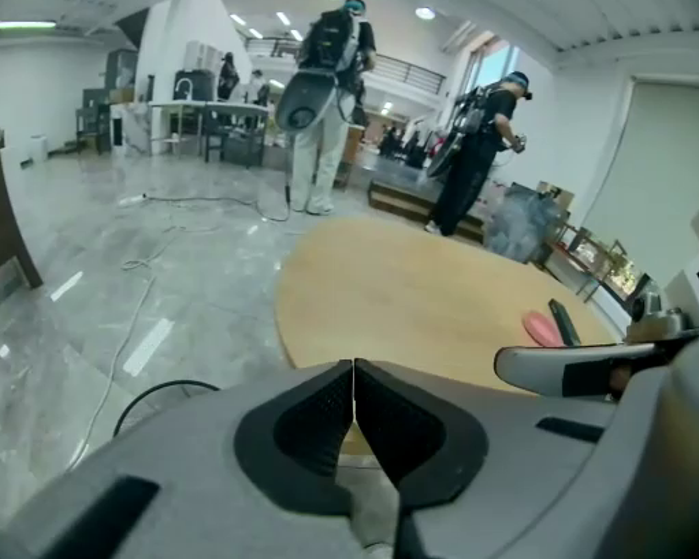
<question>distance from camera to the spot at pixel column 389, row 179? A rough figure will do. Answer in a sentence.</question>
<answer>That's 252 cm.</answer>
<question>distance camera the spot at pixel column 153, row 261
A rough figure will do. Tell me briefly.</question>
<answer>Estimated at 73 cm.</answer>
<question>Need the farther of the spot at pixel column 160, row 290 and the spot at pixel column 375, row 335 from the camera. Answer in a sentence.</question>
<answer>The spot at pixel column 160, row 290 sits farther back.</answer>
